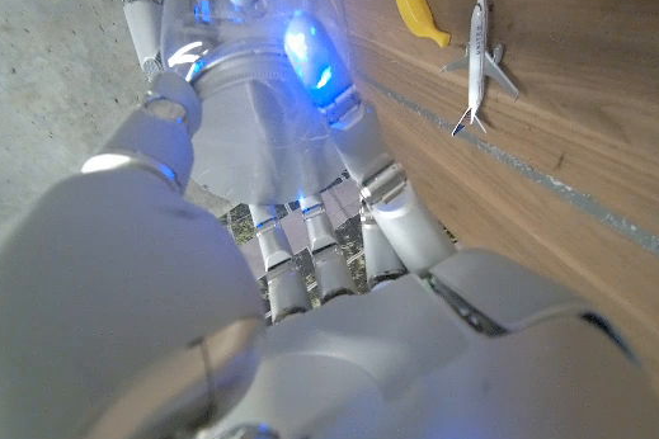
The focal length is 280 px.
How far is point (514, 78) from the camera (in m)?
0.295
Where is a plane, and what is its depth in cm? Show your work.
Pixel: (481, 61)
Endpoints: (442, 68), (500, 59)
Size in the image = √((500 - 442)² + (68 - 59)²) = 59 px
True size ≈ 7.0 cm
Distance from the camera = focal length × true size / size in the image = 280 × 7.0 / 59 = 33.2 cm
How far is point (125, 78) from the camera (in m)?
0.735
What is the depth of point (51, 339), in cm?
4.3
